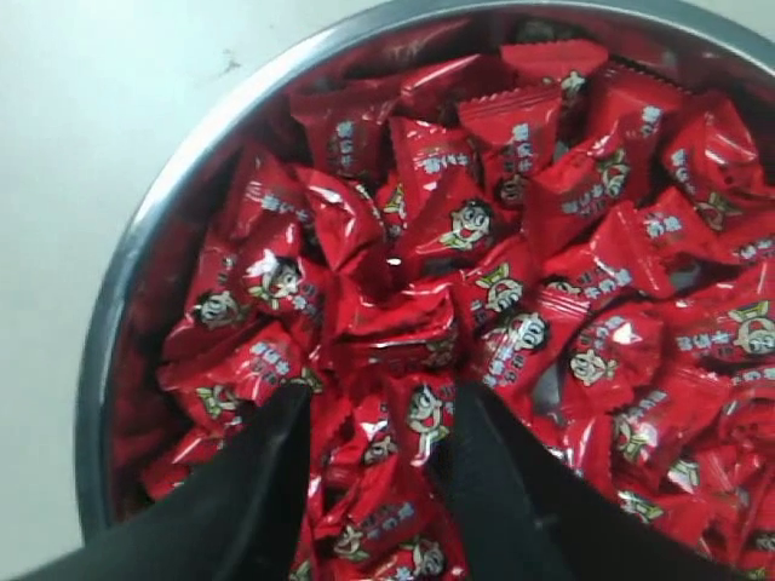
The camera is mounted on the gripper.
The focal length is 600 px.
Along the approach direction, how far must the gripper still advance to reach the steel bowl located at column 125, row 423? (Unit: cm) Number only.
4.1
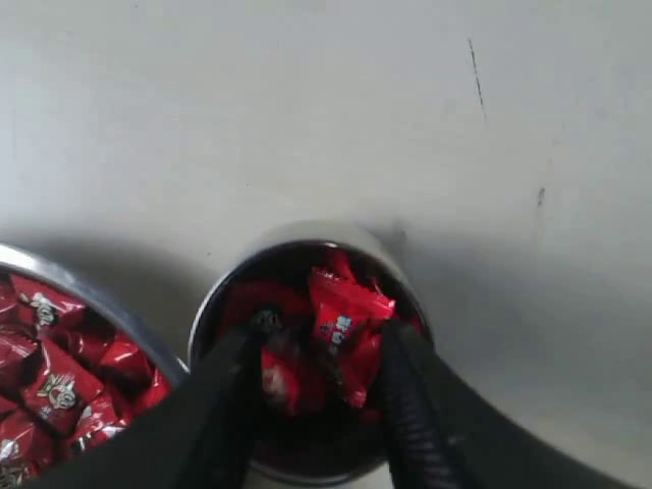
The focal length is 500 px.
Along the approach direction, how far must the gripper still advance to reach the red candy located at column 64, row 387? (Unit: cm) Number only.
5.7
